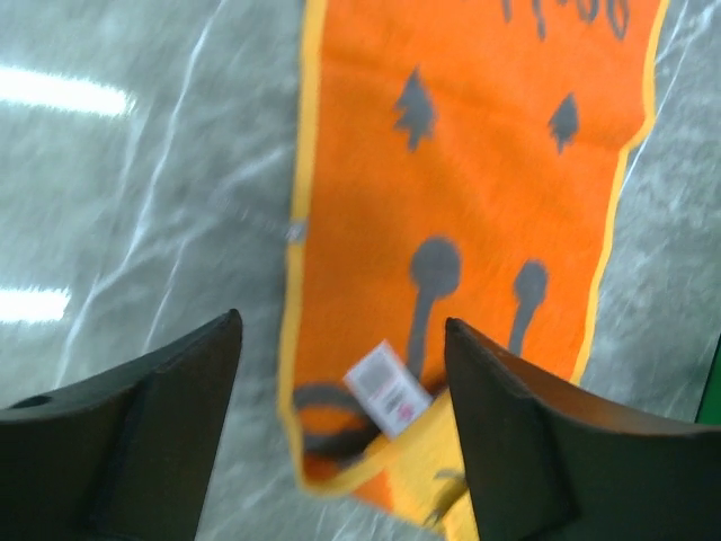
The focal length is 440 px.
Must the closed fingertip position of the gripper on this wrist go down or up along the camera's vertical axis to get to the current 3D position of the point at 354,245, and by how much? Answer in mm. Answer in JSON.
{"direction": "up", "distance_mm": 33}

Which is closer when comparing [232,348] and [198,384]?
[198,384]

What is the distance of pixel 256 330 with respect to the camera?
22.9 cm

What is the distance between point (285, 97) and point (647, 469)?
20.3cm

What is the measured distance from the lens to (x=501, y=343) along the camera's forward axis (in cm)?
30.7

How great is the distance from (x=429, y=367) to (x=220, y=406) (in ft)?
0.58

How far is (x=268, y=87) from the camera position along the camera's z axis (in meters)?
0.20

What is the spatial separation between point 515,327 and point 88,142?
27.3 cm

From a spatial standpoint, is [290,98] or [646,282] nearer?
[290,98]

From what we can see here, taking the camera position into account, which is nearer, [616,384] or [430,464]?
[430,464]

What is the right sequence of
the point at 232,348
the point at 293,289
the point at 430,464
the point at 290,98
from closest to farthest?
the point at 232,348 → the point at 290,98 → the point at 293,289 → the point at 430,464

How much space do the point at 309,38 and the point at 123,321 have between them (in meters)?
0.16

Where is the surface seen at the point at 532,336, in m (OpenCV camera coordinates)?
(0.126, 0.046, 0.319)

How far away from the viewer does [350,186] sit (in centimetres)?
23.0

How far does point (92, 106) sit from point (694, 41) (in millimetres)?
402

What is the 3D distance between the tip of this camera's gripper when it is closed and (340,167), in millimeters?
105

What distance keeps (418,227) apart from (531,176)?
0.09 meters

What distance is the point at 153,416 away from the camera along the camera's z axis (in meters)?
0.09

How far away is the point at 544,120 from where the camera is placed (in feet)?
0.91

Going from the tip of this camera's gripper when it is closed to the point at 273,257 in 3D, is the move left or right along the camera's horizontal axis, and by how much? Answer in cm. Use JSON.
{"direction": "left", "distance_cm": 3.8}

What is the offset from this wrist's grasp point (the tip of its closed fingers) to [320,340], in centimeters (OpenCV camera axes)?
(-1.5, 2.0, 9.4)

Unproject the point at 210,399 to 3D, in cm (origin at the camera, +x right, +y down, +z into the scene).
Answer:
(-4.1, 3.5, 12.1)

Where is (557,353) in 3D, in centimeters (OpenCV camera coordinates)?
(15.1, 6.1, 33.5)

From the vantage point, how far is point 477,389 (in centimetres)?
11.0

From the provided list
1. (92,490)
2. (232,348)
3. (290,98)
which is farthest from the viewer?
(290,98)

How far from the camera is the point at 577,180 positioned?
302 mm

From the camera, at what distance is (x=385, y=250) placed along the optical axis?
0.815ft
